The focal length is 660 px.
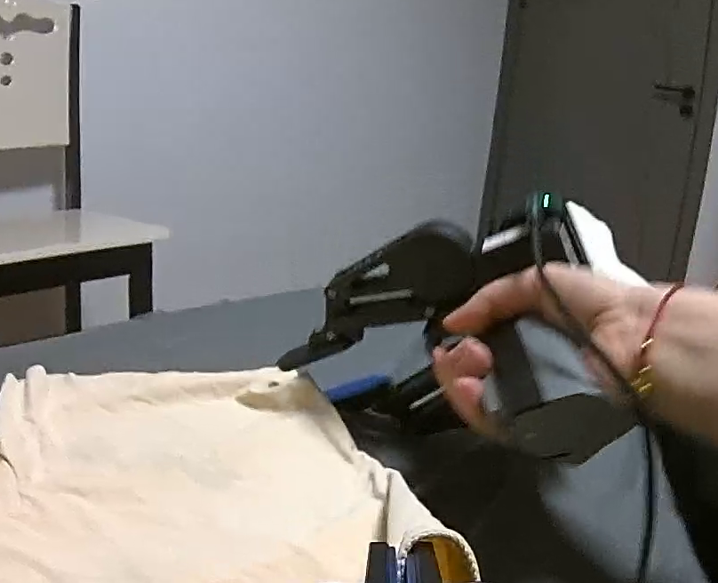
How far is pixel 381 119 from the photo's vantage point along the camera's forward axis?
221.1 cm

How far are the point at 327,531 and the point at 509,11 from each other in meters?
2.648

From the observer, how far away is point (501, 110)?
2617mm

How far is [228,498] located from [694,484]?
10.77 inches

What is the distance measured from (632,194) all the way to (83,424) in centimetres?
231.1

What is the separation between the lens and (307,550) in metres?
0.272

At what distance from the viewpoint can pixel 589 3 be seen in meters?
2.292

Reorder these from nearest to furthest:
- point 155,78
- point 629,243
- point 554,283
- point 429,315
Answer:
point 554,283 < point 429,315 < point 155,78 < point 629,243

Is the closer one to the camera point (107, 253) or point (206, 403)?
point (206, 403)

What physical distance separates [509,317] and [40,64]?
1378mm

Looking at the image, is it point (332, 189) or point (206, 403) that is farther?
point (332, 189)

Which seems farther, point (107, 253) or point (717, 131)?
point (717, 131)

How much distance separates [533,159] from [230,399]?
2364 mm

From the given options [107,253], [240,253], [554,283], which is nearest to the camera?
[554,283]

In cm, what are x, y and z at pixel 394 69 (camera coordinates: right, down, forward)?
(11.4, -76.4, 219.1)

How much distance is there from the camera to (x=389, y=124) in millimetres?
2247

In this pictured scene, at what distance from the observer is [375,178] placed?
226.4 centimetres

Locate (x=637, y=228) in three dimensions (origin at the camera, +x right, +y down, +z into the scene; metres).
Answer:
(1.015, -0.256, 2.298)

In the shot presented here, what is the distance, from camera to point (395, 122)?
88.87 inches

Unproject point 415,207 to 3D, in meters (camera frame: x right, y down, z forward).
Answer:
(0.205, -0.313, 2.446)

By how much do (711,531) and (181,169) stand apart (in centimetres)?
163.0

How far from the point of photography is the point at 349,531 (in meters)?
0.290

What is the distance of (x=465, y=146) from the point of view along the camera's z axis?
255.4 centimetres
